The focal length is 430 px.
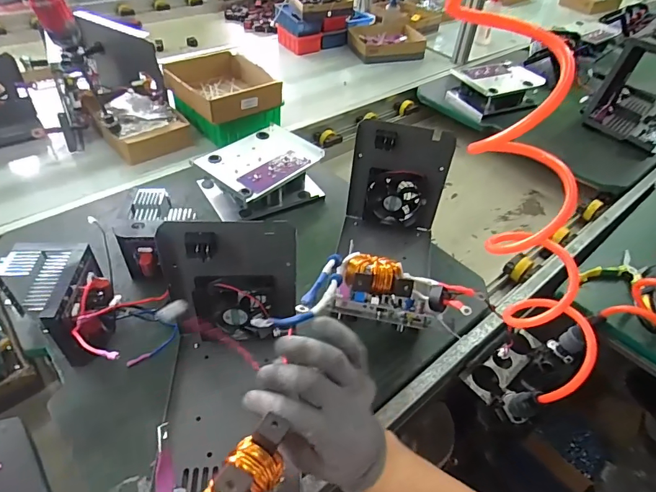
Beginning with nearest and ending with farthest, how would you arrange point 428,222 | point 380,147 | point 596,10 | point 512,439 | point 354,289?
point 354,289
point 380,147
point 428,222
point 512,439
point 596,10

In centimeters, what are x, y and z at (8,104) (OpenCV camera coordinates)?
(-66.9, -29.7, 89.2)

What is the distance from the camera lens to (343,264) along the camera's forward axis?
0.482 meters

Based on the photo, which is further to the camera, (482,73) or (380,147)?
(482,73)

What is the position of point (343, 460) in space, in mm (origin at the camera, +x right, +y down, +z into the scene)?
(12, 168, 335)

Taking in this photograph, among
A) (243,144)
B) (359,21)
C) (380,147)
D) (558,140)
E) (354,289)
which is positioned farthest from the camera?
(359,21)

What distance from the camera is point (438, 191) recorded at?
26.83 inches

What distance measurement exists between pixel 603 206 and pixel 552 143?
34.6cm

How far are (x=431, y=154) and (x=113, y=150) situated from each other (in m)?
0.661

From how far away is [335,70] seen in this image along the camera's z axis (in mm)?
1300

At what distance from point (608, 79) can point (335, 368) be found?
1031 mm

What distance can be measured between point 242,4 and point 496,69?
1.175 m

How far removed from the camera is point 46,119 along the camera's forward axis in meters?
0.913

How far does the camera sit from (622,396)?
1049mm

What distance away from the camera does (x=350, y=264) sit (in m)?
0.476

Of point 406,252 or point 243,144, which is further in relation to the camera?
point 243,144

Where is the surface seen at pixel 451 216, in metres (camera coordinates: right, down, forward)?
(0.277, -0.066, 0.952)

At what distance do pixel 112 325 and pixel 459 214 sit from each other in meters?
0.723

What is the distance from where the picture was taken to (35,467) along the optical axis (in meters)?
0.459

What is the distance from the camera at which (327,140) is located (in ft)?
3.353

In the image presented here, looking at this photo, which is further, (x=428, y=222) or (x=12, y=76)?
(x=12, y=76)

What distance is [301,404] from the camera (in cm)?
31.9

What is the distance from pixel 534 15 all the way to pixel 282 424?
2398 mm
